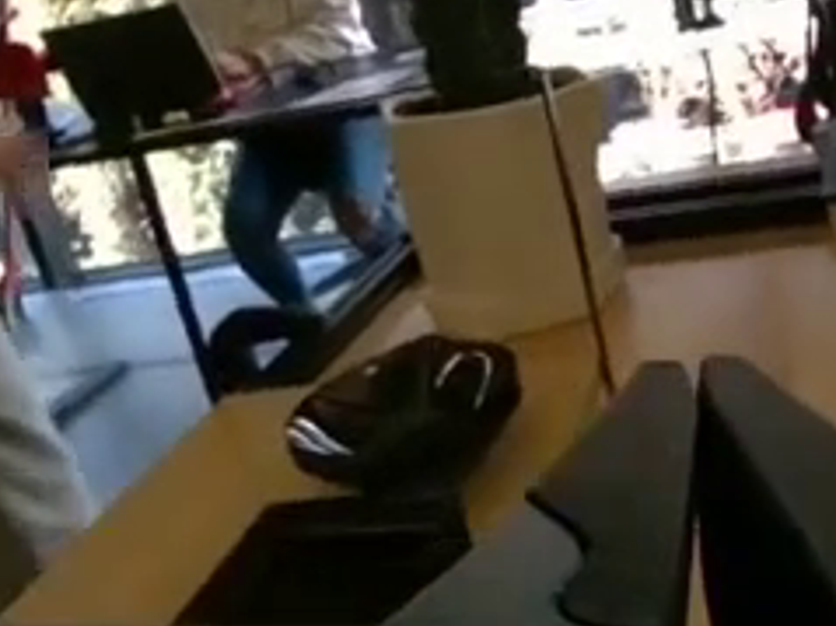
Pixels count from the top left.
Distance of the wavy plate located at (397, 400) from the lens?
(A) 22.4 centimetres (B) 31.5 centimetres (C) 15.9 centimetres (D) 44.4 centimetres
(D) 44.4 centimetres
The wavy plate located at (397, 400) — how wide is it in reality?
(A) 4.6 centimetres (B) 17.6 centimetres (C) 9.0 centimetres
(C) 9.0 centimetres
